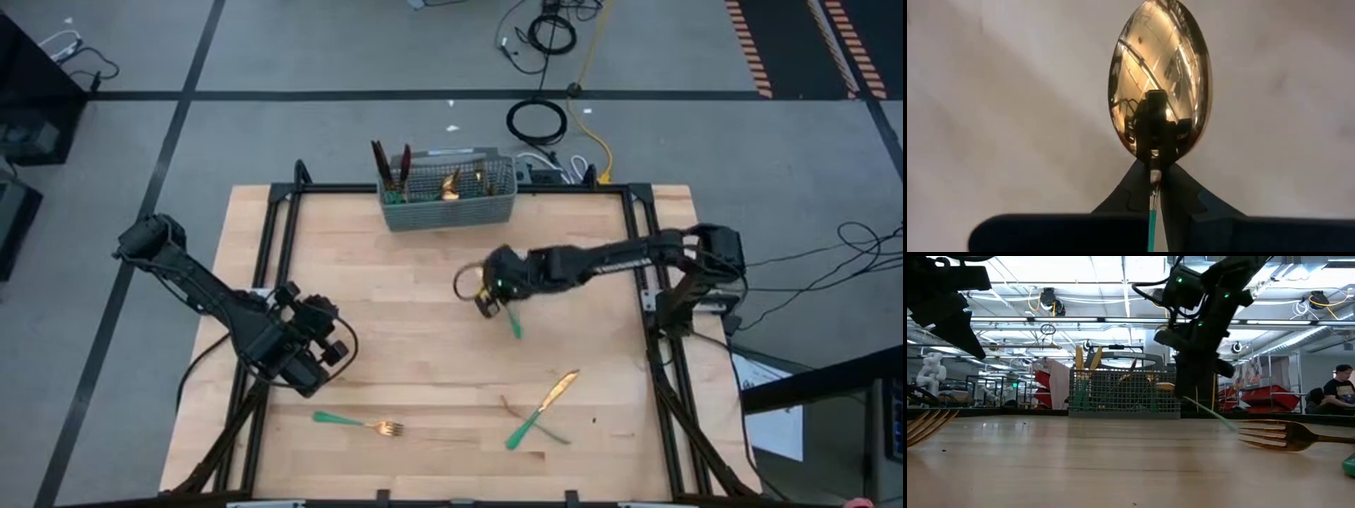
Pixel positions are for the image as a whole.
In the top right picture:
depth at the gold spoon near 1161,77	8.4 cm
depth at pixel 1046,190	17.3 cm
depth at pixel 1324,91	14.4 cm
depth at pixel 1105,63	17.4 cm
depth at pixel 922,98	20.3 cm
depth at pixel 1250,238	3.6 cm
